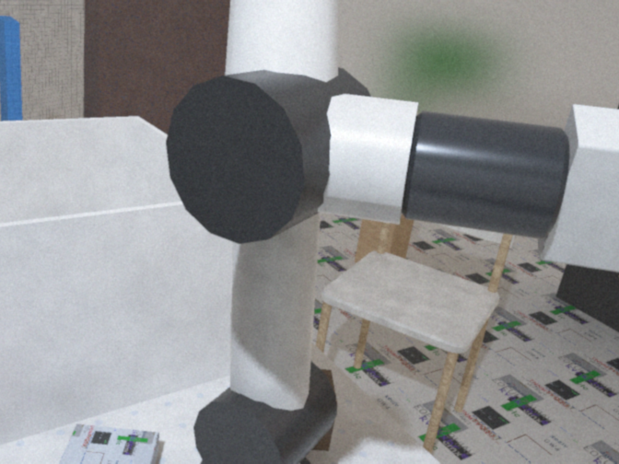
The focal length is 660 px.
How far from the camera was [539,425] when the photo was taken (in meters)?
2.24

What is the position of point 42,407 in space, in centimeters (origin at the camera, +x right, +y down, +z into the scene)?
(-25.1, 16.5, 61.7)

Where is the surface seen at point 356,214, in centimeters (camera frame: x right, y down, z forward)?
(2.4, -0.9, 34.3)

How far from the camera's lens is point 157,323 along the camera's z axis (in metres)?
0.66

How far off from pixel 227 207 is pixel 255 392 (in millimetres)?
215

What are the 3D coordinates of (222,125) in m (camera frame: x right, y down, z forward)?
(-0.042, -0.051, 0.320)

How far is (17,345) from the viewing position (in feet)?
1.89

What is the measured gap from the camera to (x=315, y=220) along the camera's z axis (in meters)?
0.47

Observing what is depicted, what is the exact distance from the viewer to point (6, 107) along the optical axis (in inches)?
96.16

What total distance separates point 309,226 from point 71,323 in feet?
0.89

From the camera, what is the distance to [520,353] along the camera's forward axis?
2661 mm

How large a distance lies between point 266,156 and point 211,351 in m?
0.45

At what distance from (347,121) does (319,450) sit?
43.3 centimetres

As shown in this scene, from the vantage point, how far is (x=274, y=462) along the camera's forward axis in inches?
19.34

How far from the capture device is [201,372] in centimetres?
72.5

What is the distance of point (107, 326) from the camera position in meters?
0.62

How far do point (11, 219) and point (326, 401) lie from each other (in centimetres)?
50.5
